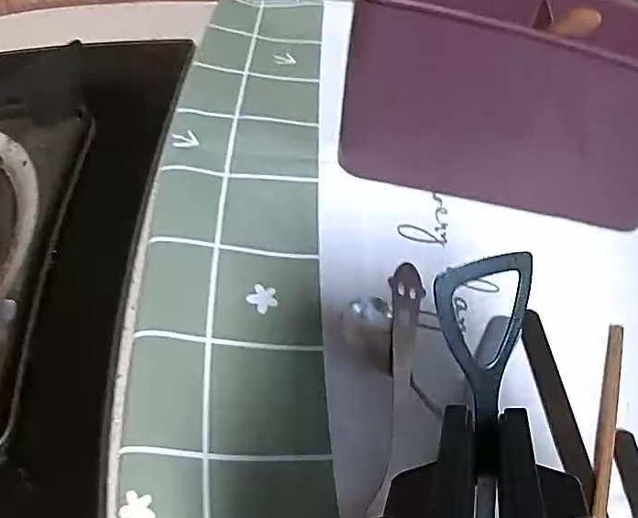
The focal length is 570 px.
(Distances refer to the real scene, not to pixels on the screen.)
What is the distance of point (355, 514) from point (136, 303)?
127mm

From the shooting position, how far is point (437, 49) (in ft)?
0.750

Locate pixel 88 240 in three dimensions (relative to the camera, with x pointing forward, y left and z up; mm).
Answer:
(260, 114, 9)

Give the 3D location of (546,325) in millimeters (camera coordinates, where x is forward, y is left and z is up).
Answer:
(247, -106, -32)

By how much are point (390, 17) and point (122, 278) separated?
0.532ft

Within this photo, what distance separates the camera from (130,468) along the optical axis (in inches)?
7.66

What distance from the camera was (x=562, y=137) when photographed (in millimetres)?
249

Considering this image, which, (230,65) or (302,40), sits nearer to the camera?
(230,65)

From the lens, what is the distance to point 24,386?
0.696ft

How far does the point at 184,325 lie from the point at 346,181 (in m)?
0.117

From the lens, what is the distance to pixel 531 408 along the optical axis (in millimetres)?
219

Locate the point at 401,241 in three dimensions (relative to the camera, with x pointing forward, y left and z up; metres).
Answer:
(0.275, -0.040, 0.009)

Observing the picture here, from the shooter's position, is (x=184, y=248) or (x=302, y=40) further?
(x=302, y=40)

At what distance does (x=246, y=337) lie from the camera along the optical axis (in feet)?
0.771

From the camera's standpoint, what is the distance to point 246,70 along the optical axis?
353 mm

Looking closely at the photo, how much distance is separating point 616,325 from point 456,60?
0.150m

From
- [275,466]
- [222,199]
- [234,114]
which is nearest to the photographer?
[275,466]

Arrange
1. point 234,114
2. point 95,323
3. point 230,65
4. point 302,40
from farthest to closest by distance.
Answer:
point 302,40, point 230,65, point 234,114, point 95,323

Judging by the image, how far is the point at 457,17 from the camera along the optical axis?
21.4cm

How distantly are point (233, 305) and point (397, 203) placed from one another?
10.3cm

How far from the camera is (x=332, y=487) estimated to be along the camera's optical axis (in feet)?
0.652

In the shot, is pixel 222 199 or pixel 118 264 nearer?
pixel 118 264

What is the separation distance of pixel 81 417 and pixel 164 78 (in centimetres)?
21.9
